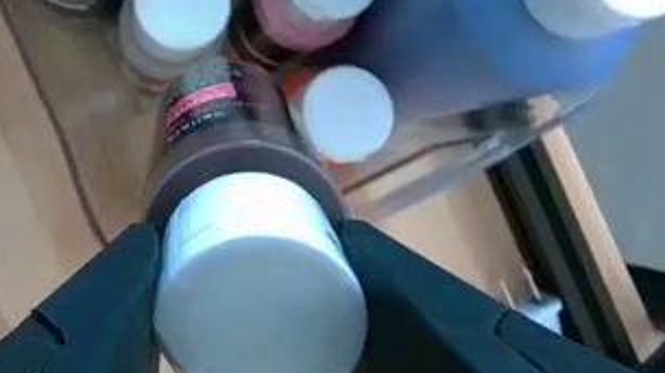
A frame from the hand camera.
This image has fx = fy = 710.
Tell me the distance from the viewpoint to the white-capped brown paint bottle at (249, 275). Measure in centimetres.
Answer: about 8.7 cm
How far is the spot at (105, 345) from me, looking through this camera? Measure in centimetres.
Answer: about 6.6 cm
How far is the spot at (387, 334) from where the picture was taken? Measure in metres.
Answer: about 0.088 m
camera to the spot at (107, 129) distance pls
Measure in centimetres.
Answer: about 28.3 cm
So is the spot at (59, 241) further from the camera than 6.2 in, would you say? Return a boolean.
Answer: true
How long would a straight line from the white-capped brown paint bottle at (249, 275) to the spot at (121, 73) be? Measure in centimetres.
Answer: about 22.0 cm
